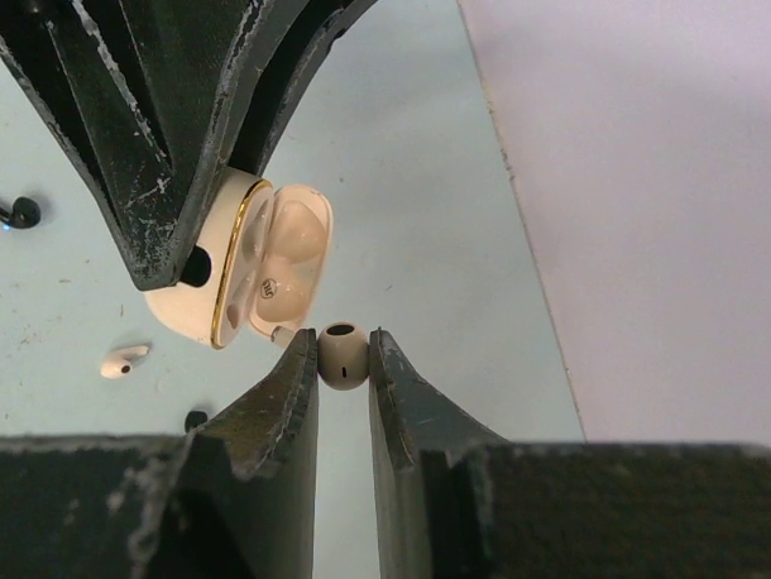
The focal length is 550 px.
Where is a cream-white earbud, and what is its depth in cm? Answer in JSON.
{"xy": [116, 364], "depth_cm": 32.3}
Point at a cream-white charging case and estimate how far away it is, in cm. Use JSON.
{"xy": [258, 255], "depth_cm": 16.5}
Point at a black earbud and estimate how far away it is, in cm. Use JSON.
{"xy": [24, 218], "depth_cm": 30.2}
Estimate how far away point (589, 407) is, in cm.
69.4
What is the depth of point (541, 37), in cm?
57.0
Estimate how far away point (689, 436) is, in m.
0.621
